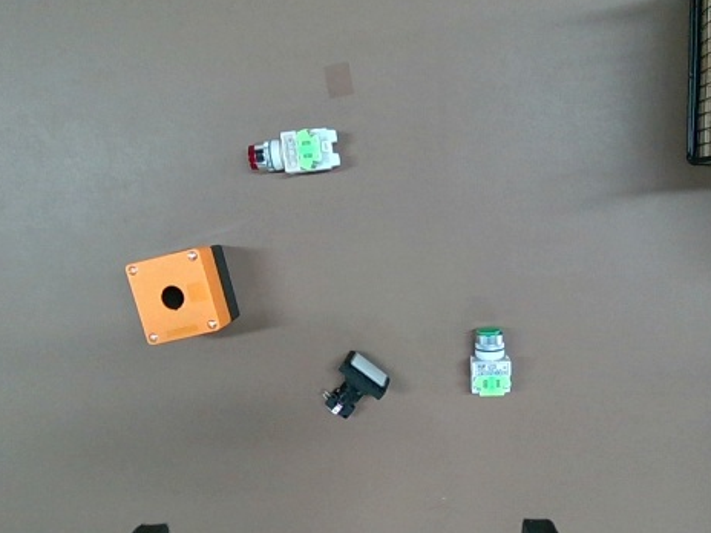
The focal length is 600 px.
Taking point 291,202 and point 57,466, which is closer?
point 291,202

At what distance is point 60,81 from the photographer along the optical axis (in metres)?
0.598

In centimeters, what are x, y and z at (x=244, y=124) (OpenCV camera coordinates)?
(-10.5, -13.4, 58.4)

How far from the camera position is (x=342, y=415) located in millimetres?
593

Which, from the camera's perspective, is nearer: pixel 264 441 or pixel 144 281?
pixel 144 281

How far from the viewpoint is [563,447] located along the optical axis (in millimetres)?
585

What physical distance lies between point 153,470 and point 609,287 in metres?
0.508

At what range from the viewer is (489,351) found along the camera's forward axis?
55.7cm

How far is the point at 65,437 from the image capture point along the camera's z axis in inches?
25.15

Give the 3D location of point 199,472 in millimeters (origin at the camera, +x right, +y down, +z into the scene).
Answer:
(-166, 220, 628)

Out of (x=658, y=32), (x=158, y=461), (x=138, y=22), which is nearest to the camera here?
(x=658, y=32)

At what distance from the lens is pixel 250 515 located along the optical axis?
2.059 feet

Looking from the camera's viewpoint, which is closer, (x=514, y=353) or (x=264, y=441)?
(x=514, y=353)

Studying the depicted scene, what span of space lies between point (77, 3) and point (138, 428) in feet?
1.382

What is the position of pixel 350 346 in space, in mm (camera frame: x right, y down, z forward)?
(-5, 82, 597)

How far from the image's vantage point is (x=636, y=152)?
0.548m

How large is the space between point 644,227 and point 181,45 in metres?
0.471

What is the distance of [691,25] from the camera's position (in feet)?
1.734

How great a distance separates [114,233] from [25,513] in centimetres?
33.4

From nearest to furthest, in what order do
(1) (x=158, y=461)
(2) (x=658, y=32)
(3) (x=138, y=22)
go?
(2) (x=658, y=32) → (3) (x=138, y=22) → (1) (x=158, y=461)

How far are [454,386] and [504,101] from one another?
279mm

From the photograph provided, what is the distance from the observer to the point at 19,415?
2.104 feet

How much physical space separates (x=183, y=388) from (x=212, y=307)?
0.132 m
